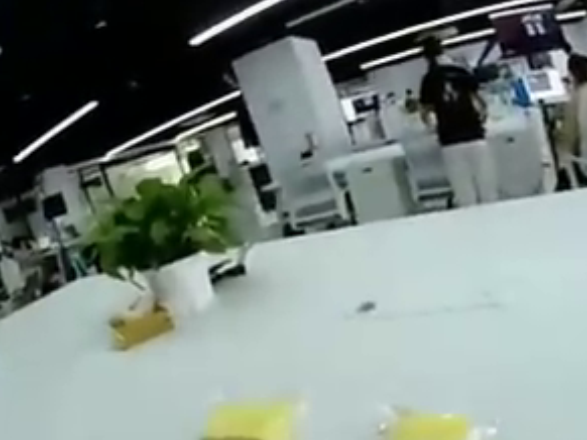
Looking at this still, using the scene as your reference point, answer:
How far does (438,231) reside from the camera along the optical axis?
1.022 metres

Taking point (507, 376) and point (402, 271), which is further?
point (402, 271)

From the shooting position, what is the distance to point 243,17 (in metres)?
4.303

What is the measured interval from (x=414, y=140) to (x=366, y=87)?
3503 mm

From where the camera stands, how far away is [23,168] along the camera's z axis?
5.134 meters

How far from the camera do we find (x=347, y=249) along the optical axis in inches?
43.27

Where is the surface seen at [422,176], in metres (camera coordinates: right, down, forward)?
(1.036, -0.358, 3.280)

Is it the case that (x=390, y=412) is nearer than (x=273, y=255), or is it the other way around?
(x=390, y=412)

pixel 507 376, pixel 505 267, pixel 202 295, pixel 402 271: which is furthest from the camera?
pixel 202 295

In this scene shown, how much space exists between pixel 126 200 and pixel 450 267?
69.8 cm

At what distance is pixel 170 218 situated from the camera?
2.974 ft

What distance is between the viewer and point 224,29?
179.23 inches

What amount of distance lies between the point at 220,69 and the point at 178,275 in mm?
5449

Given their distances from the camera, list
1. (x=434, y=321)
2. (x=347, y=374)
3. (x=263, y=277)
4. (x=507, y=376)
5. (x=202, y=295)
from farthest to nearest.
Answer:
(x=263, y=277)
(x=202, y=295)
(x=434, y=321)
(x=347, y=374)
(x=507, y=376)

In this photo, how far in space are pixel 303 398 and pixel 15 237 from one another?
6124 millimetres

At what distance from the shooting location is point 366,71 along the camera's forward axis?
252.44 inches

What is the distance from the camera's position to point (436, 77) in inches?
109.37

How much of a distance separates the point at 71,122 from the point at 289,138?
2944 mm

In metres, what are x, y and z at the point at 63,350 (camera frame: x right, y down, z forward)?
(-0.573, 0.326, 0.923)

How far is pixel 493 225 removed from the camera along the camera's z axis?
0.942 meters

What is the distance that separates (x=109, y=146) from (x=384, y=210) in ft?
12.873

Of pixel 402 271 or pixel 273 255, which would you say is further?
pixel 273 255

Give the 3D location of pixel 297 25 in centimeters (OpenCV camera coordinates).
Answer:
(19.5, -278.7, 569.9)
